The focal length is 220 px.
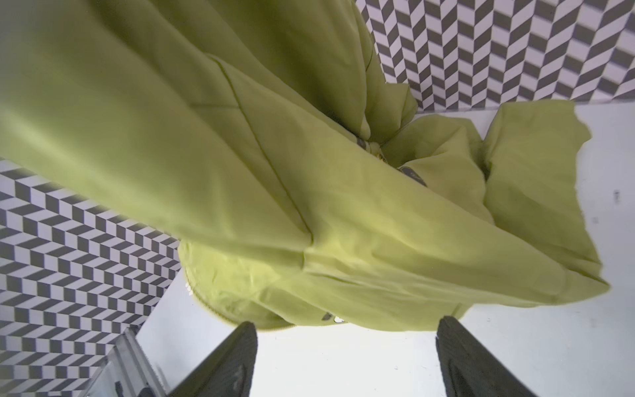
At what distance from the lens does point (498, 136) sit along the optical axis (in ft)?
1.207

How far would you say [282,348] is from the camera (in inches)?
15.34

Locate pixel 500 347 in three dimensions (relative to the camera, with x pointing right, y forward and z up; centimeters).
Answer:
(19.6, 25.9, -15.6)

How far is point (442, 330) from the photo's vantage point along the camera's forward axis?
7.8 cm

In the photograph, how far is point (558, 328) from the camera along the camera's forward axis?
24.6 cm

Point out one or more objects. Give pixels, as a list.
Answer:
- jacket [309, 206]

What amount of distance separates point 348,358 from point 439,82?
49.6cm

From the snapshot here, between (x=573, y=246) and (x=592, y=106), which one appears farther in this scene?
(x=592, y=106)

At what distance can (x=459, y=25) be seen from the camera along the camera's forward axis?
358mm

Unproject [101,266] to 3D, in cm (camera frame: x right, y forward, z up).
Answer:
(-55.7, 53.1, -13.7)

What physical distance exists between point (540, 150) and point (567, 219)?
0.112 meters

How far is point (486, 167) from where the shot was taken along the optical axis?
35.1 centimetres

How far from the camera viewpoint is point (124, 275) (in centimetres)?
56.7

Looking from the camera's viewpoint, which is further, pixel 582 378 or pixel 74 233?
pixel 74 233

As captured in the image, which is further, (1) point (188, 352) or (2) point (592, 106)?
(2) point (592, 106)

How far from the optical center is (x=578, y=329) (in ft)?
0.783

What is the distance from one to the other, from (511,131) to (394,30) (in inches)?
10.34

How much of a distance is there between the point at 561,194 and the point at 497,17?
257 millimetres
